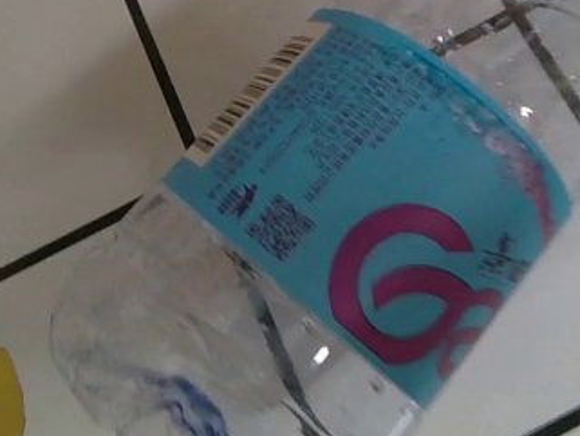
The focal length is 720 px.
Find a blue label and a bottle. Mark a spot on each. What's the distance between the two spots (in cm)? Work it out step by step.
Blue label: at (360, 170), depth ≈ 12.0 cm
Bottle: at (268, 321), depth ≈ 11.5 cm
Offset across the image ≈ 2.8 cm
Depth offset = 12.0 - 11.5 = 0.5 cm
Distance = sqrt(offset across the image^2 + depth offset^2) = sqrt(2.8^2 + 0.5^2) = 2.8 cm
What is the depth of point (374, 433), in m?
0.12
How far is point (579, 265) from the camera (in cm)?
18.0
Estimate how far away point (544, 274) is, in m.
0.18
